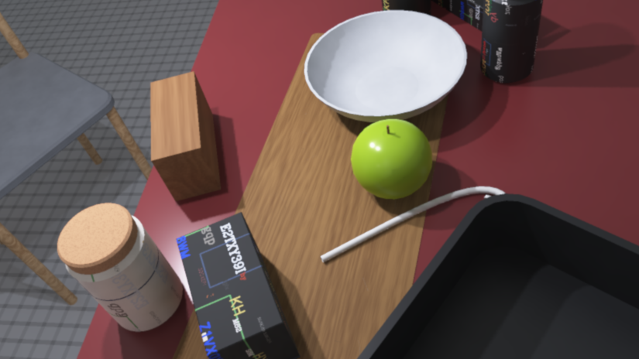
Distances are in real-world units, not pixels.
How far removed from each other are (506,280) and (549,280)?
3.6 centimetres

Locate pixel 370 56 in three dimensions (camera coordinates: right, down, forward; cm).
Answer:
(6.5, -15.7, 73.6)

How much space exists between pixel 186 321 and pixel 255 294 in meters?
0.114

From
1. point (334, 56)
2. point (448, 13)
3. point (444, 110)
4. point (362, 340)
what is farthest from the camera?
point (448, 13)

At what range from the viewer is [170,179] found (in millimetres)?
623

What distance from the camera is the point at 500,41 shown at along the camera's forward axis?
631mm

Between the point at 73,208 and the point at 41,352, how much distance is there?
1.602 feet

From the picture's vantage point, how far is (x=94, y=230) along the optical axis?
1.583 feet

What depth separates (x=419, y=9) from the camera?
747 millimetres

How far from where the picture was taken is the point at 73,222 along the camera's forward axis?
492 millimetres

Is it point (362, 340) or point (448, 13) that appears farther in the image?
point (448, 13)

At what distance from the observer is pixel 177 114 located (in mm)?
636

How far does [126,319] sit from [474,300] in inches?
12.31

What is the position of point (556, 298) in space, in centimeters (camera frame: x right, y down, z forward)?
(20.5, 10.3, 49.9)

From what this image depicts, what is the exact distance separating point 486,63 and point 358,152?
0.218m

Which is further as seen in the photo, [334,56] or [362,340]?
[334,56]

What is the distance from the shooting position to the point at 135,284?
19.48 inches

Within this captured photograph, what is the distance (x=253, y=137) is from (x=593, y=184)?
376mm

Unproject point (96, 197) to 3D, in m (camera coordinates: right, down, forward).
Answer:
(-0.724, 0.059, 1.893)

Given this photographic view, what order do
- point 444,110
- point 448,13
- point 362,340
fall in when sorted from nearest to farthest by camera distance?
1. point 362,340
2. point 444,110
3. point 448,13

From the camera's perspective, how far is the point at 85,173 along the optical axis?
1973 millimetres

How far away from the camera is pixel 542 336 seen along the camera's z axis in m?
0.480
